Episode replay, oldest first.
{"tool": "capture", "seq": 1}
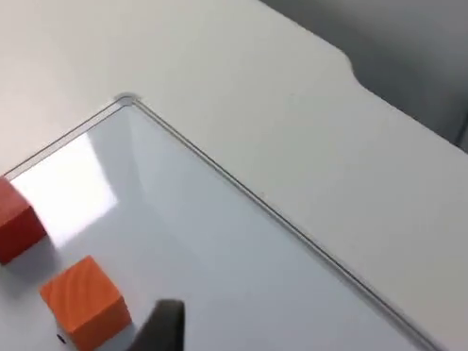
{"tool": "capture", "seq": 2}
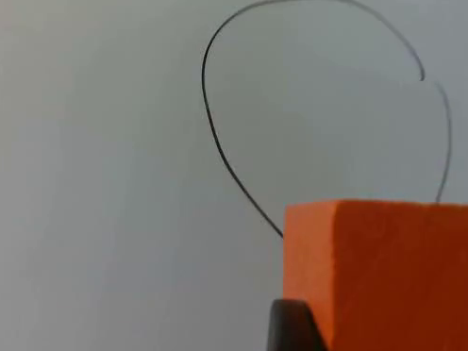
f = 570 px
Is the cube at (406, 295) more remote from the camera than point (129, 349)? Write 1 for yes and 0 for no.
0
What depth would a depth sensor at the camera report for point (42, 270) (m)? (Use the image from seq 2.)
0.283 m from the camera.
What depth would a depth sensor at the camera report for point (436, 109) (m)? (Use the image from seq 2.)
The depth is 0.288 m.
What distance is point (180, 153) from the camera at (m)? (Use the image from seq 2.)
Close to 0.287 m.
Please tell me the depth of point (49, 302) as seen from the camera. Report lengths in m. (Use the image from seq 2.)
Point (49, 302) sits about 0.282 m away.
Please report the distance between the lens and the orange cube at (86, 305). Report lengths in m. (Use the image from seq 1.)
I'd estimate 0.437 m.
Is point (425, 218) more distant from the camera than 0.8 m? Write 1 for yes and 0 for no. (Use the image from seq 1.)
0
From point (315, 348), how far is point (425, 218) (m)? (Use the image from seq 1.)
Roughly 0.174 m in a straight line.
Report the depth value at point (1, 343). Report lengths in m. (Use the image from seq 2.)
The depth is 0.281 m.
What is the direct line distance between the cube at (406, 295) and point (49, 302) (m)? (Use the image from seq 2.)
Estimated: 0.223 m.
